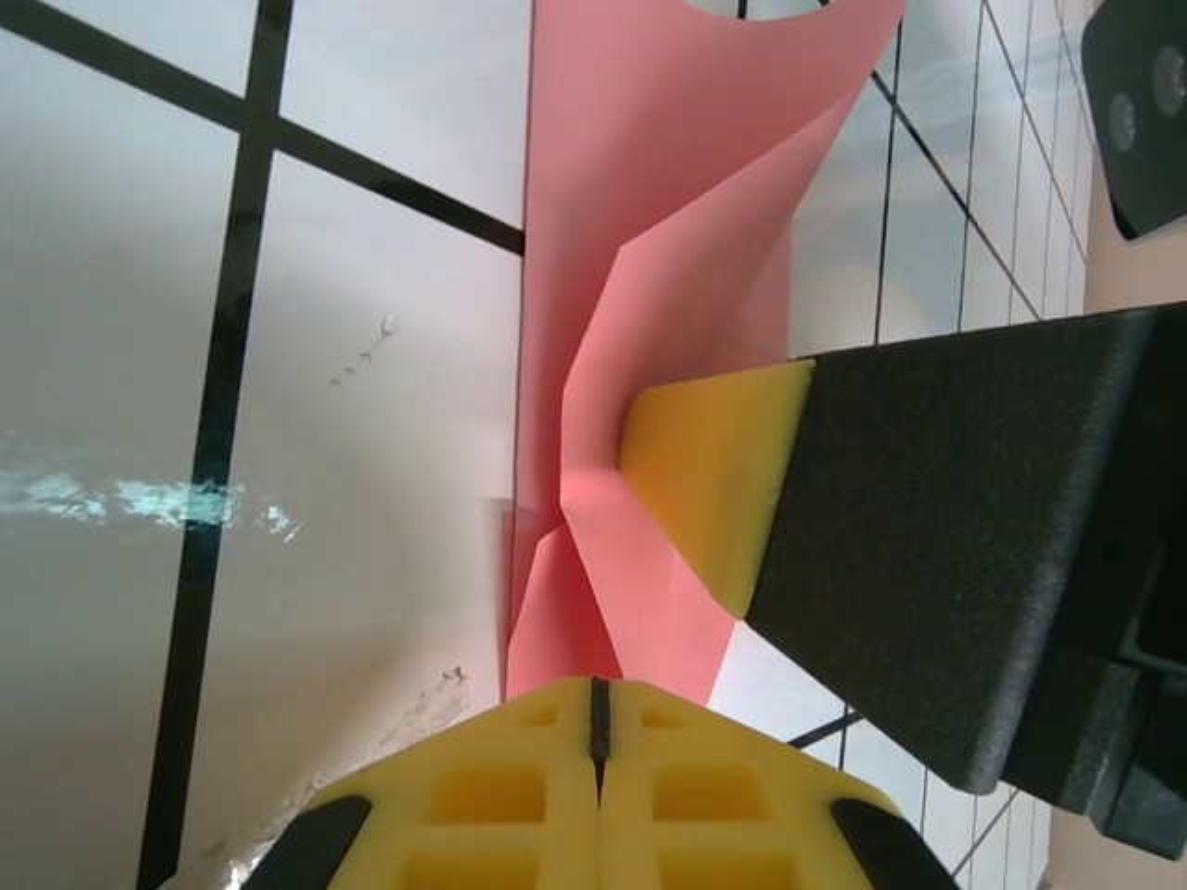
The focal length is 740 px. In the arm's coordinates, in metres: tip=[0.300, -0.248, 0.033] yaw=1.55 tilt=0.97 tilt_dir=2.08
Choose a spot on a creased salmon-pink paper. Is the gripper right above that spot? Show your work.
Creased salmon-pink paper: at (687, 125)
Going straight down, the gripper lands at: (469, 675)
Gap right in the image ≈ 0.054 m
Gap up in the image ≈ 0.097 m
Image right, in the arm's axes = (cos(yaw), sin(yaw)) = (cos(1.55), sin(1.55)) = (0.021, 1.000)
Image up, in the arm's axes = (-sin(yaw), cos(yaw)) = (-1.000, 0.021)
Move = gap right × image right + gap up × image up = 0.054 × (0.021, 1.000) + 0.097 × (-1.000, 0.021) = (-0.096, 0.056) m
Target = tip + move = (0.300, -0.248) + (-0.096, 0.056) = (0.204, -0.192) m
Distance to move = √((-0.096)² + 0.056²) = 0.111 m
Lined up (within 0.02 m)? 0.111 ≥ 0.02, so no
